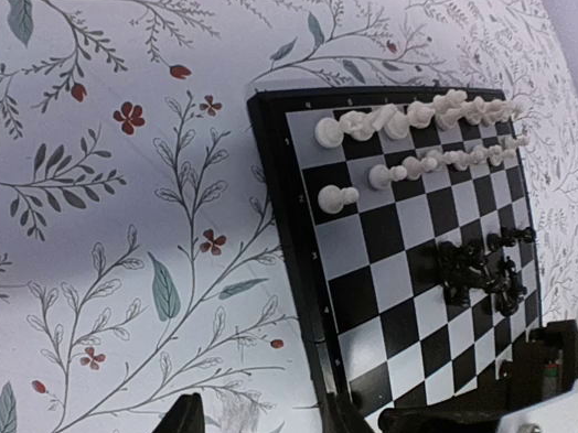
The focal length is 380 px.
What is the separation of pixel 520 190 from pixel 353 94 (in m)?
0.216

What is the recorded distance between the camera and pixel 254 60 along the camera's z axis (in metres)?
0.215

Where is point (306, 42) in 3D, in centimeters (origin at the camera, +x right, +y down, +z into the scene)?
(1.3, -11.7, 23.4)

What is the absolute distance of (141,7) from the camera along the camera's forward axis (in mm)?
183

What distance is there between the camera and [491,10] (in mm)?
381

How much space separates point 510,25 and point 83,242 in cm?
53.7

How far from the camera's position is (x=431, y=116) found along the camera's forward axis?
26.2 cm

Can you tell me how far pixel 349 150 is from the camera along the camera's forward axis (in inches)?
8.66

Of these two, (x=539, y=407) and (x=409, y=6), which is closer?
(x=539, y=407)

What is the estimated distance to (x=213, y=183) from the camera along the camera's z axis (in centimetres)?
19.6

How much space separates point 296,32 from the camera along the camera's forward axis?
0.759ft

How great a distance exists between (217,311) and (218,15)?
0.572ft

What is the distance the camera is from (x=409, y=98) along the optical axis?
0.826ft

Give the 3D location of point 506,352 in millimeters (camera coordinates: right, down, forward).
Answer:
(204, 124, 296)

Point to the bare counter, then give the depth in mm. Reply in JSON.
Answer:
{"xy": [78, 236], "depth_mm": 161}

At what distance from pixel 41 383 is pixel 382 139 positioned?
241 mm

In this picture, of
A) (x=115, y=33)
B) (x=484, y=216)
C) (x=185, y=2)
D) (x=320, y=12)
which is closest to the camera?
(x=115, y=33)

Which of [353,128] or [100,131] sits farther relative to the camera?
[353,128]
